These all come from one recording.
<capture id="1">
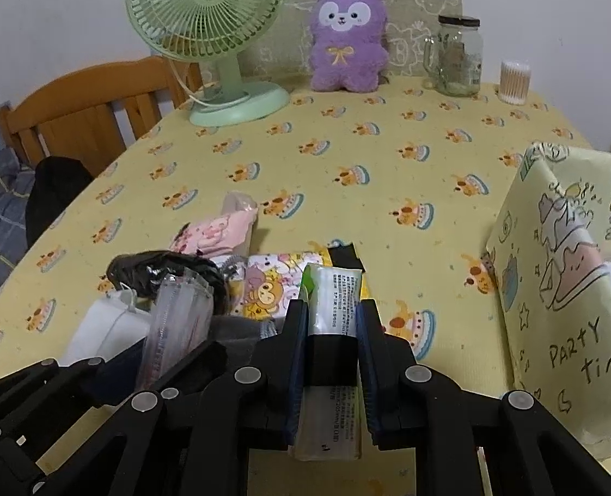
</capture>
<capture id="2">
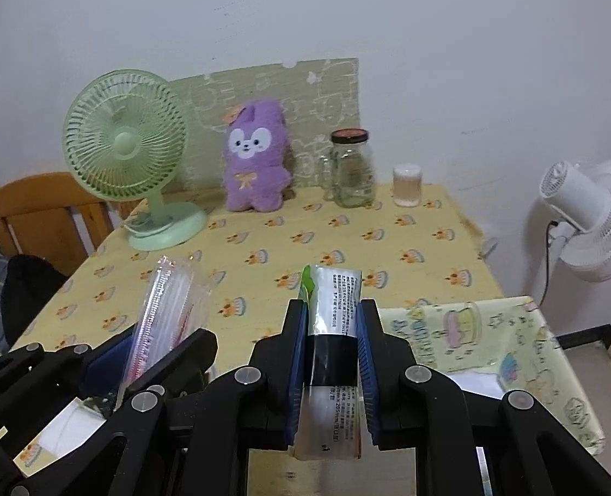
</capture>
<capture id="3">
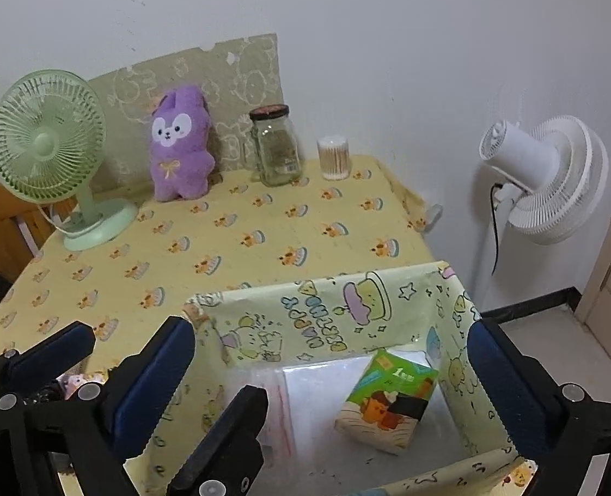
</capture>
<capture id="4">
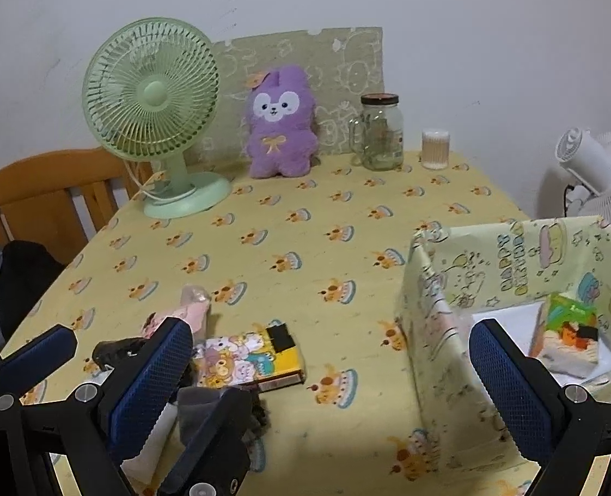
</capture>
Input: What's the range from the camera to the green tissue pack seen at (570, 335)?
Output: 0.196 meters
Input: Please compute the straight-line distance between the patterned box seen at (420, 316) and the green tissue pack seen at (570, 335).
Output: 0.136 meters
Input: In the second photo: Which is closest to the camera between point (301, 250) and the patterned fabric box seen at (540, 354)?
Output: the patterned fabric box seen at (540, 354)
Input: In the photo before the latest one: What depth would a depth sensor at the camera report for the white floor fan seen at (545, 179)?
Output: 0.525 meters
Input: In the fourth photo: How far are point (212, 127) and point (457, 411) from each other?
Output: 0.710 meters
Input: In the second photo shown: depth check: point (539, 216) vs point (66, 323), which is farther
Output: point (539, 216)
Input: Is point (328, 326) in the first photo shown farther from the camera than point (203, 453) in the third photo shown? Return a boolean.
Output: true
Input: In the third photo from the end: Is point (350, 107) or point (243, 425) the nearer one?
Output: point (243, 425)
